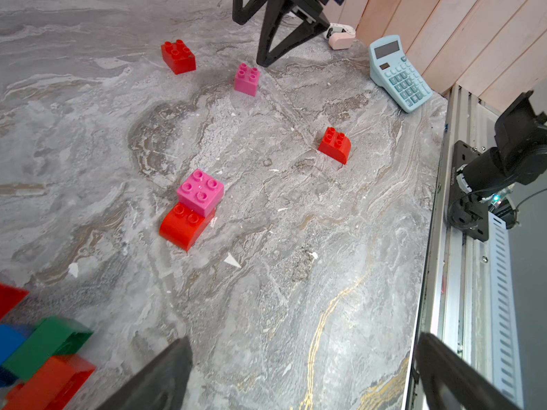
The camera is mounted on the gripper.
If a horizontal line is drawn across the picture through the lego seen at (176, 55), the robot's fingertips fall below it.
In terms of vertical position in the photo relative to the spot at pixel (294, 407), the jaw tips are further up.
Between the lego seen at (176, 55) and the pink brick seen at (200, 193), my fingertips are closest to the pink brick.
